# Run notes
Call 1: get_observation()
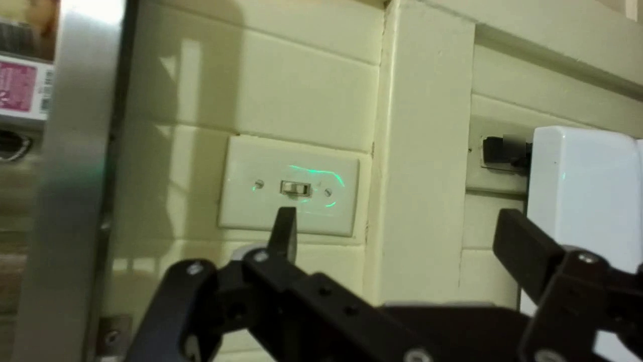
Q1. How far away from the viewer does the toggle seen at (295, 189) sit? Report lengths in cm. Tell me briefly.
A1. Depth: 30.4 centimeters.

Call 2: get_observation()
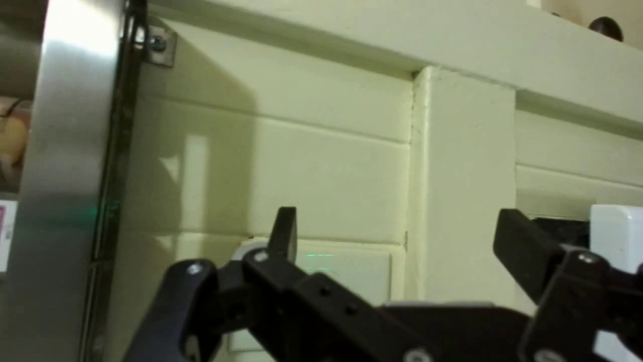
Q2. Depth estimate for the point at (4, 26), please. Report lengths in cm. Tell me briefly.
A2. Around 18.6 centimeters.

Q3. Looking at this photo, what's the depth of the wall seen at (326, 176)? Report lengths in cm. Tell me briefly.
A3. Estimated at 27.4 centimeters.

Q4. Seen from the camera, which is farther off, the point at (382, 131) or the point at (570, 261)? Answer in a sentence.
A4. The point at (382, 131) is the more distant one.

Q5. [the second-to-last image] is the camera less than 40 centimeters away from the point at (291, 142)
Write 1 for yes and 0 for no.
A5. 1

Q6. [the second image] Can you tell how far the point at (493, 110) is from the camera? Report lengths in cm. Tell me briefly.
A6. Estimated at 32.2 centimeters.

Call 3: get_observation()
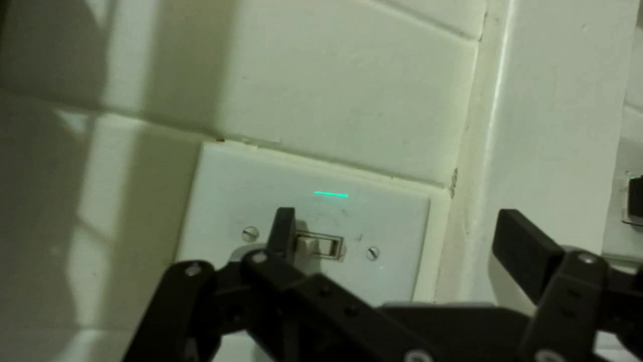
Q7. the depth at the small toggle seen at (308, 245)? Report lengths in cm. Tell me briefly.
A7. Somewhere near 16.8 centimeters.

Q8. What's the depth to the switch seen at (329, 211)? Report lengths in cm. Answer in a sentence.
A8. It's about 17.2 centimeters away.

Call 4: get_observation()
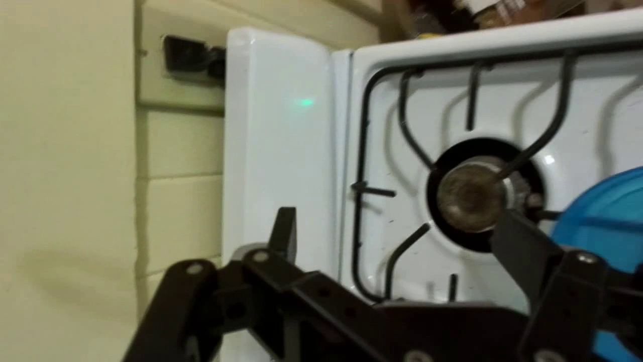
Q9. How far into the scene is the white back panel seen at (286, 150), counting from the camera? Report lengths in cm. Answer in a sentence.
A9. I'd say 34.8 centimeters.

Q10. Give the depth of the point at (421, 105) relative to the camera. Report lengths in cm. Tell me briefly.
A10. 35.3 centimeters or so.

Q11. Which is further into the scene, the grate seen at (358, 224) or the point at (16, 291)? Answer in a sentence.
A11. The grate seen at (358, 224) is the more distant one.

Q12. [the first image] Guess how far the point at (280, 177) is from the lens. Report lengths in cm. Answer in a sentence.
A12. That's 29.8 centimeters.

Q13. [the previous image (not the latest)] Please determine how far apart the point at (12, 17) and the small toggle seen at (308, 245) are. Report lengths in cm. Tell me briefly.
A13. 13.9 centimeters or so.

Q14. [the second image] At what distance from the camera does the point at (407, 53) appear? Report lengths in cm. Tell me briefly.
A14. Looks like 28.9 centimeters.

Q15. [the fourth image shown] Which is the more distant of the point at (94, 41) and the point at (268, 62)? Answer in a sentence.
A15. I'd go with the point at (268, 62).

